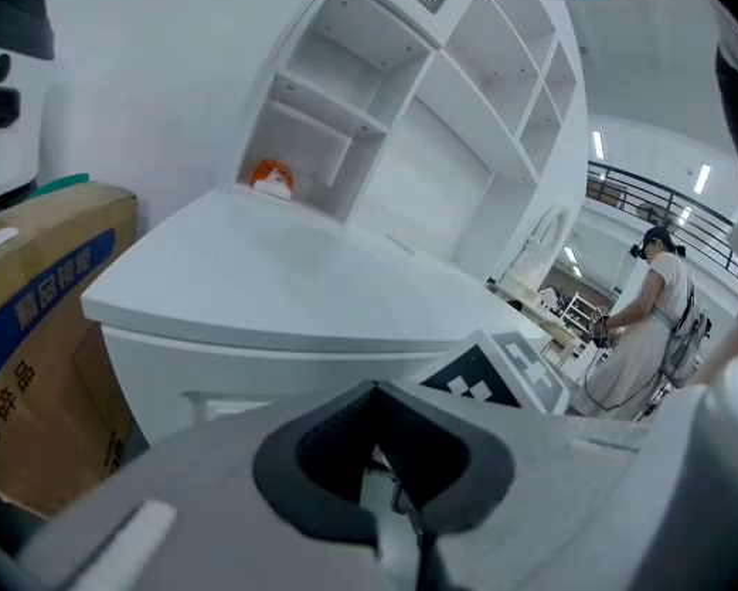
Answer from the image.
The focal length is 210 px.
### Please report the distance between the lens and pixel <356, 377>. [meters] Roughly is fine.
0.17 metres.

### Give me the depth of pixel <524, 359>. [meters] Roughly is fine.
0.11 metres.

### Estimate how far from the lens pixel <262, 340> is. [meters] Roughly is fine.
0.12 metres.

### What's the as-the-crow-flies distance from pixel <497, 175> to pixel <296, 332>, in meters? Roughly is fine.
1.07 metres.

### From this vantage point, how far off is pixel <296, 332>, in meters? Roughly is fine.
0.13 metres.

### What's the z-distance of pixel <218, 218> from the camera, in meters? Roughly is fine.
0.22 metres.

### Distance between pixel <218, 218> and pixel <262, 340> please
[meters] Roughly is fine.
0.19 metres.

